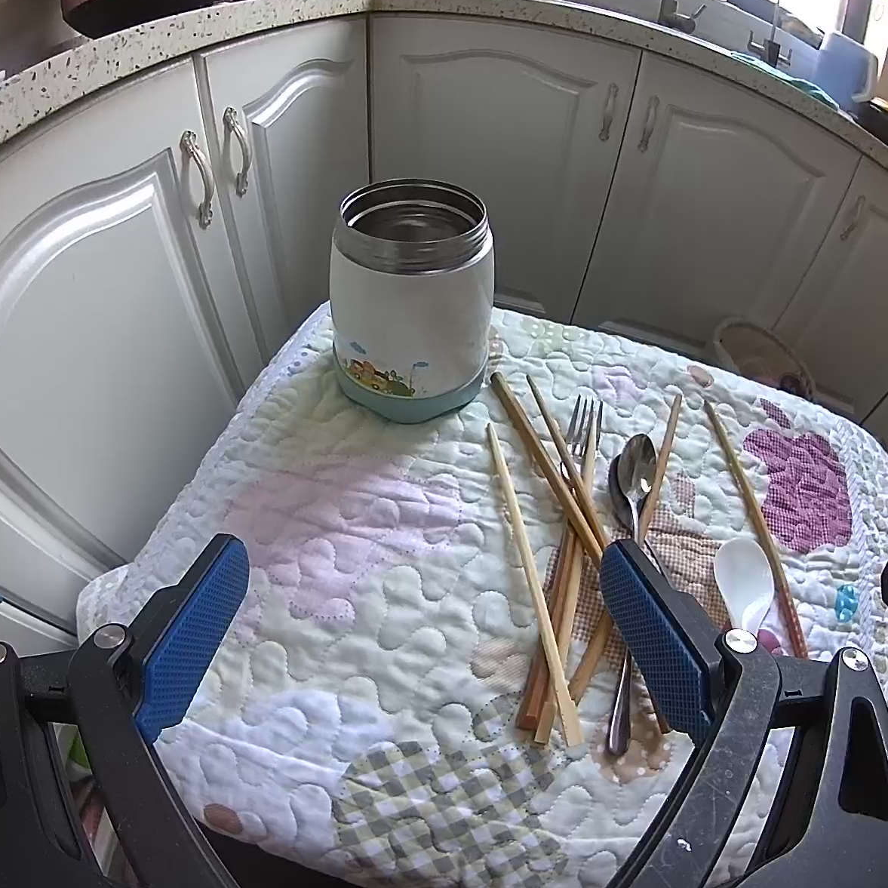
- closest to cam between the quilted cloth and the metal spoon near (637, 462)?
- The quilted cloth
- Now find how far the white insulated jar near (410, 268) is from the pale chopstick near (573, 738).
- 24.2 centimetres
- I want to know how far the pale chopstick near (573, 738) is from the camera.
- 17.4 centimetres
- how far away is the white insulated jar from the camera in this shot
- 22.0 centimetres
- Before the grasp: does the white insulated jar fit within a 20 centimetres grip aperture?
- Yes
